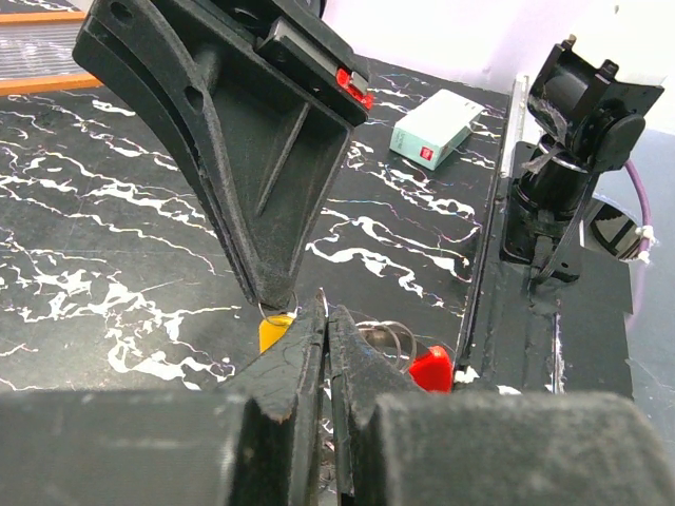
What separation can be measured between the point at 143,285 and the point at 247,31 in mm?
225

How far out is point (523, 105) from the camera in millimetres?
620

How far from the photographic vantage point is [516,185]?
1.499 ft

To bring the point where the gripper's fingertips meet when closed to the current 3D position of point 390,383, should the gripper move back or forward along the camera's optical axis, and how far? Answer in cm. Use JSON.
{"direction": "back", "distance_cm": 7.0}

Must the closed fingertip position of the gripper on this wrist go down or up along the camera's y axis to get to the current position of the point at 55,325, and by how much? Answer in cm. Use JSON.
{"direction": "down", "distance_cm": 2.9}

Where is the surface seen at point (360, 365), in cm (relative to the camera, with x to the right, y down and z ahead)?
(0.4, 2.2, 8.9)

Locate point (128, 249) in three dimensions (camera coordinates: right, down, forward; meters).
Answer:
(-0.163, -0.003, 0.352)

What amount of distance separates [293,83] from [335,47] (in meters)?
0.02

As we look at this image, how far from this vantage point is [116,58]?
161 millimetres

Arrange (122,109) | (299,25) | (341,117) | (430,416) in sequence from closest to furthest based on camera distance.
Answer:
(430,416) < (299,25) < (341,117) < (122,109)

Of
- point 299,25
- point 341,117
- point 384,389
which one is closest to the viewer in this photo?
point 384,389

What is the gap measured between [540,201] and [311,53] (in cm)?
33.2

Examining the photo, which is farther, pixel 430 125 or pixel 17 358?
pixel 430 125

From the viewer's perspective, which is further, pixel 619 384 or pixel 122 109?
pixel 122 109

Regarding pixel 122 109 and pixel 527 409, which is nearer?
pixel 527 409

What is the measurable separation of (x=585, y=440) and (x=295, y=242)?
155mm

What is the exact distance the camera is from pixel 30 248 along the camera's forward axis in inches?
13.38

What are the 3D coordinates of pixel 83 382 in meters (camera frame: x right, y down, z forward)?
(-0.156, 0.079, 0.276)

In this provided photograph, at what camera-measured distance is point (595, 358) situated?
1.113 feet

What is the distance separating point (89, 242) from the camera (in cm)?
35.1

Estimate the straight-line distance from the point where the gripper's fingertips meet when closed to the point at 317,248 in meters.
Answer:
0.23

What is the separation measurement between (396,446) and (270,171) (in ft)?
0.51

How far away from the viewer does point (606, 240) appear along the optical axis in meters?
0.44

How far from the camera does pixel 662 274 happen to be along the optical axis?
418 mm

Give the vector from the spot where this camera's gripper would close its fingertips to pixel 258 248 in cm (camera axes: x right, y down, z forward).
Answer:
(-2.5, -2.1, 2.0)

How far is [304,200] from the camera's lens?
0.614 ft

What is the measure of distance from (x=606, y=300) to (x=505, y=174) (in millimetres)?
169
